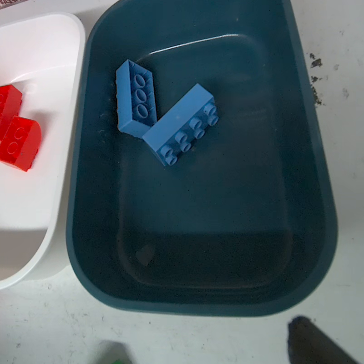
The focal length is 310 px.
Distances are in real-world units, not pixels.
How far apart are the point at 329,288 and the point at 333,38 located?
195 mm

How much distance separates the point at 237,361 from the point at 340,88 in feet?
0.695

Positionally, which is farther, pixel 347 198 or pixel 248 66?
pixel 248 66

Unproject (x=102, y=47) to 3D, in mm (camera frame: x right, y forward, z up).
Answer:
(-74, 266, 117)

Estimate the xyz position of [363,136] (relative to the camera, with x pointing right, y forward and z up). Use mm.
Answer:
(134, 254, 34)

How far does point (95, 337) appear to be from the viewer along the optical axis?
24.6 centimetres

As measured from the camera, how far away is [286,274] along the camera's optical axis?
0.221 metres

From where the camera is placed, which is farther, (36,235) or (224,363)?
(36,235)

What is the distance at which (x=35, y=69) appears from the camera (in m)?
0.335

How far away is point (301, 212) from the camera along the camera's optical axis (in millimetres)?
223

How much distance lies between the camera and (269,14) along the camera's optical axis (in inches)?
9.94

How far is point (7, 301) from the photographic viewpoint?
269mm

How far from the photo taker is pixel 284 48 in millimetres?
234

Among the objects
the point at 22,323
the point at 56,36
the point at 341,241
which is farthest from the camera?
the point at 56,36

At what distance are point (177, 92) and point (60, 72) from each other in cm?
14.6

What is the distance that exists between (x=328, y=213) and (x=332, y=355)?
10.5 centimetres

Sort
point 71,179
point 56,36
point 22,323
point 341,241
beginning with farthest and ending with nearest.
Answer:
point 56,36 > point 22,323 > point 341,241 > point 71,179

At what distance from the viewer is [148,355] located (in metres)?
0.236

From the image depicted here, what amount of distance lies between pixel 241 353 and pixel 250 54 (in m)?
0.228

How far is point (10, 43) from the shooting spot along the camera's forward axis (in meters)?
0.304

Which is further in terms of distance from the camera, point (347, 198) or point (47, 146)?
point (47, 146)

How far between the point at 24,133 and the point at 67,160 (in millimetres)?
108

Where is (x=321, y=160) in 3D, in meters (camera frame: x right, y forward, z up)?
(0.077, 0.188, 0.013)
